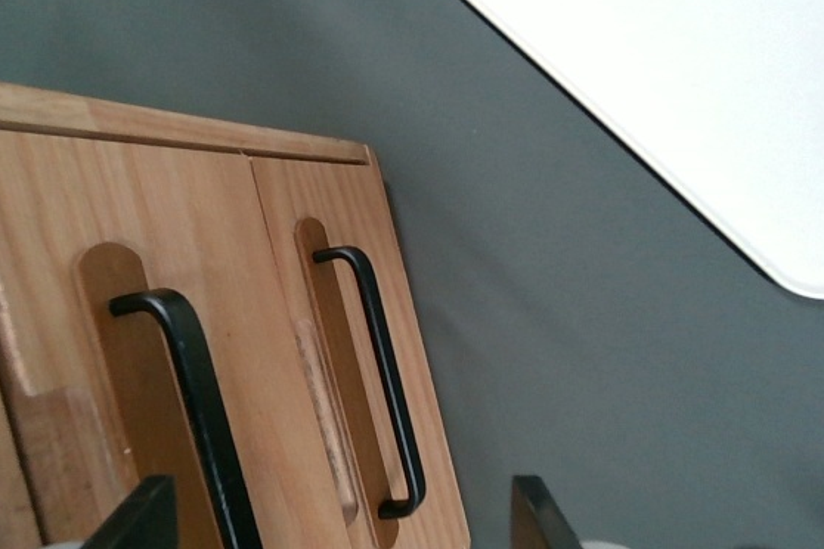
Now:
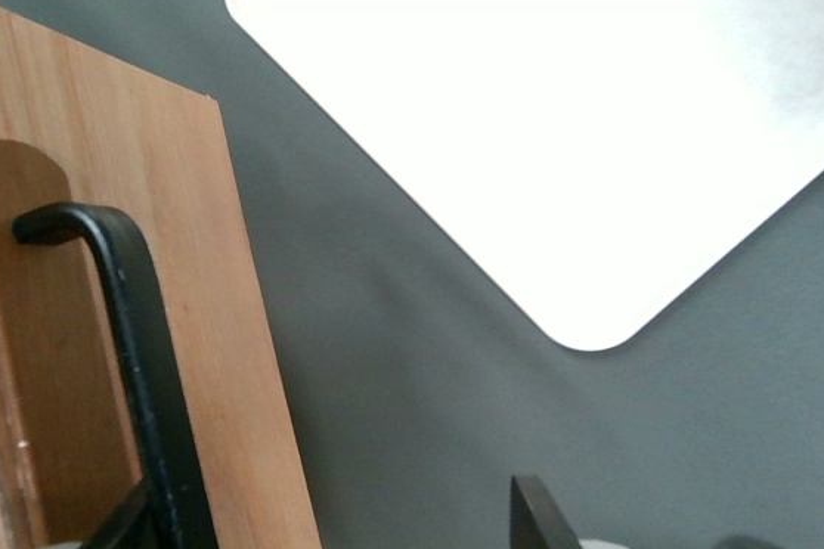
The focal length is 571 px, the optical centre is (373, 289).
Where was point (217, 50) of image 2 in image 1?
out of view
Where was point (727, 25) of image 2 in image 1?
out of view
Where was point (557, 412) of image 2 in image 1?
[774, 359]
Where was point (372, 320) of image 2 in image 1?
[569, 269]
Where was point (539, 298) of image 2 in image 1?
[762, 246]
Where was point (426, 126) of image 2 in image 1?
[639, 67]
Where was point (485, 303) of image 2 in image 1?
[697, 250]
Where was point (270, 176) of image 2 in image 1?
[458, 124]
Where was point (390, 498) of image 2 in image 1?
[581, 440]
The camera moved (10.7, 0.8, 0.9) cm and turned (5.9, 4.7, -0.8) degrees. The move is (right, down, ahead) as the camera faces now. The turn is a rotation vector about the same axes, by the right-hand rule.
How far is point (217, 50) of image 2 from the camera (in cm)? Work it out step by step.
Match in image 1: out of view, so can't triangulate
Depth ≈ 44.1 cm
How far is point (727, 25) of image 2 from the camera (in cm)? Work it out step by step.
Match in image 1: out of view, so can't triangulate
Depth ≈ 31.3 cm
